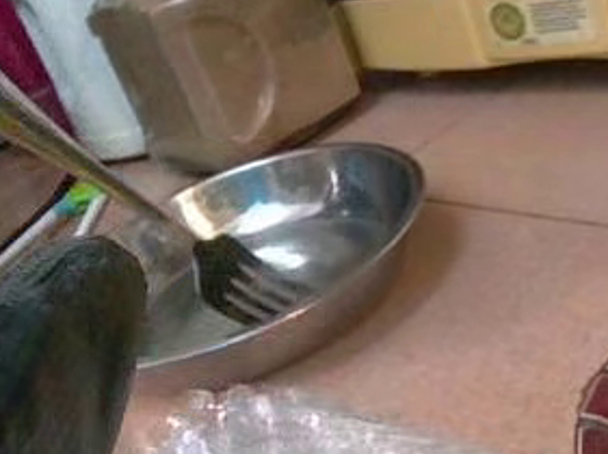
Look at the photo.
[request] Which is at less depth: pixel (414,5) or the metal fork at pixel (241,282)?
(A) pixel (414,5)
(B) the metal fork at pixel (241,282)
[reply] (B) the metal fork at pixel (241,282)
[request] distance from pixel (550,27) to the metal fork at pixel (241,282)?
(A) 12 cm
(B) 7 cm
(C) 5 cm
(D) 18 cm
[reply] (D) 18 cm
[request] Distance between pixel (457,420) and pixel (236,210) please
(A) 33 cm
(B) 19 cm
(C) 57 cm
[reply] (B) 19 cm
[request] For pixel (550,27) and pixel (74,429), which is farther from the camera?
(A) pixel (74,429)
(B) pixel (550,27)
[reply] (B) pixel (550,27)
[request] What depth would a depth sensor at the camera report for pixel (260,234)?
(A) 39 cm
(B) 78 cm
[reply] (A) 39 cm
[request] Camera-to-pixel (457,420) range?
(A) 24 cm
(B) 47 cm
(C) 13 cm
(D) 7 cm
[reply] (A) 24 cm
